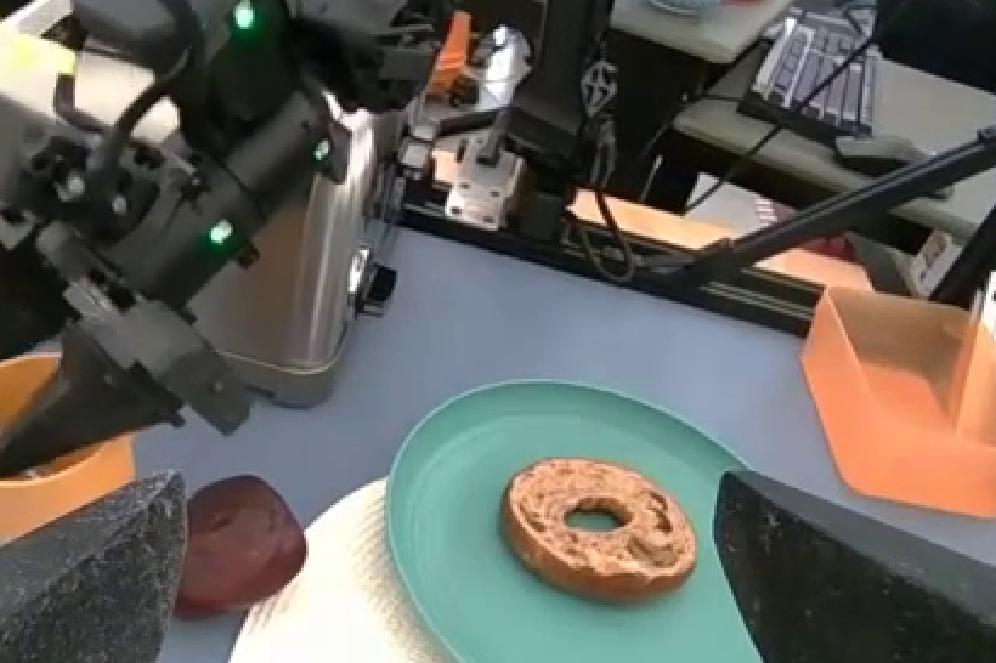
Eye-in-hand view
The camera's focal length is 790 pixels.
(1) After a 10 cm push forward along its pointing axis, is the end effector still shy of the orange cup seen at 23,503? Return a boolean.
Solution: true
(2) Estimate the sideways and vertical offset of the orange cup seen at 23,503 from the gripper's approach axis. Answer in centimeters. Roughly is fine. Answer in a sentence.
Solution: The in-plane displacement from the gripper axis to the orange cup seen at 23,503 amounts to 16 cm to the left and 10 cm down.
